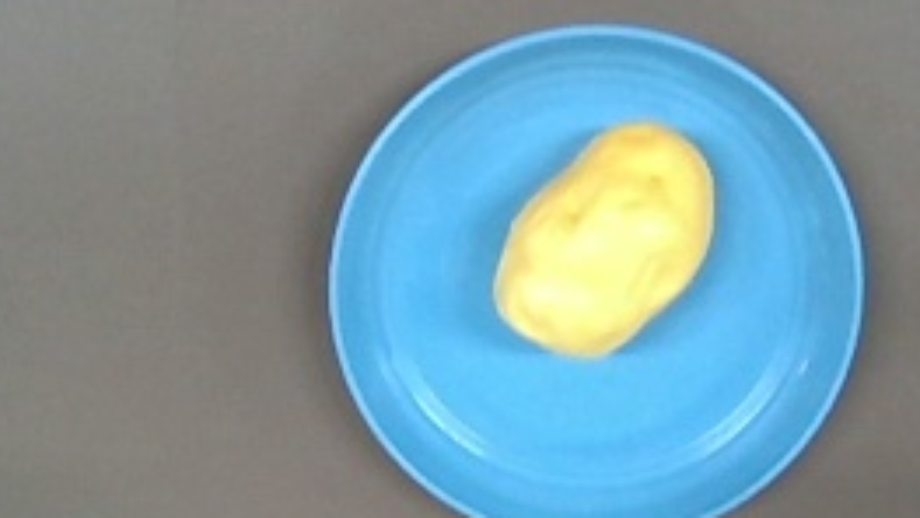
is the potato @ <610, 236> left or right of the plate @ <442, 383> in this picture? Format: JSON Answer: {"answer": "right"}
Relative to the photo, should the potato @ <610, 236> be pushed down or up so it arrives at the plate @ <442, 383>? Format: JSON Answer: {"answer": "down"}
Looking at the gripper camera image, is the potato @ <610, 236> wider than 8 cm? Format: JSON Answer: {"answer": false}
